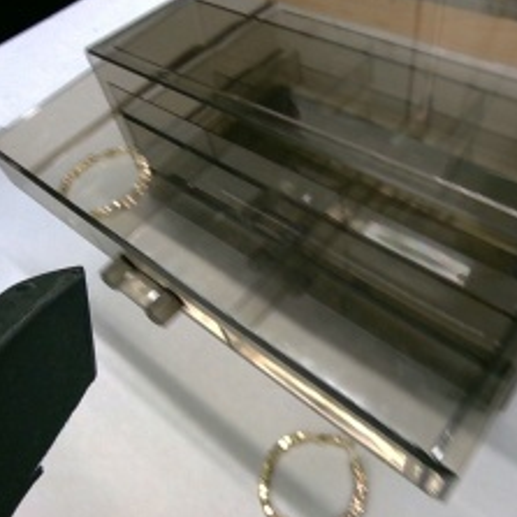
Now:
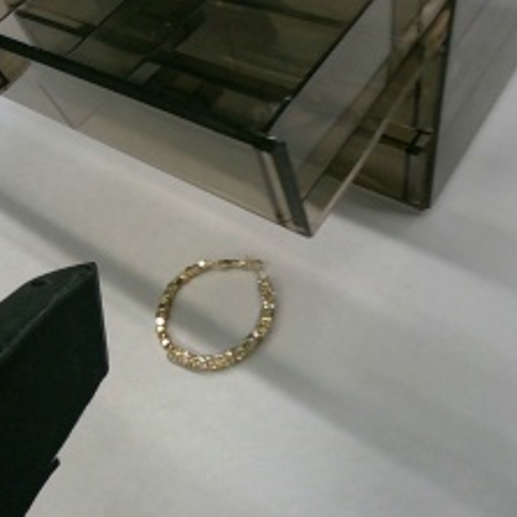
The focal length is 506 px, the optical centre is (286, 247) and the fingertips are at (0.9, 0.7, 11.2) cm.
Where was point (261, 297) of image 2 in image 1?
[354, 477]
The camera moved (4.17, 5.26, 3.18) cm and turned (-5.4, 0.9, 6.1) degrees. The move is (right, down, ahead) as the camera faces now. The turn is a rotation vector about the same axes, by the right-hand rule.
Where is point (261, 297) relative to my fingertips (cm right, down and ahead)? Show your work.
Same point in image 1: (354, 477)
Lens distortion: small
With the camera's turn undone = (354, 477) rotated by (5.4, -0.9, -6.1) degrees = (364, 414)
Parallax in y = 414 − 297 = 117 px
Pixels from centre = 414 − 247 = 167 px
Depth = (focal length × move down − pixels from centre × move ahead) ÷ parallax = (506 × 5.26 − 167 × 3.18) ÷ 117 = (2661.56 − 531.06) ÷ 117 = 2130.5 ÷ 117 = 18.2 cm
Right of the camera = (x − centre x) × depth ÷ focal length = (261 − 286) × 18.2 ÷ 506 = -0.9 cm
Down from the camera = (y − centre y) × depth ÷ focal length = (297 − 247) × 18.2 ÷ 506 = 1.8 cm
From the fingertips = (right, down, depth) − fingertips = (-0.9, 1.8, 18.2) − (0.9, 0.7, 11.2) = (-1.8, 1.1, 7.0) cm
Would the fingertips close on that exact spot? no
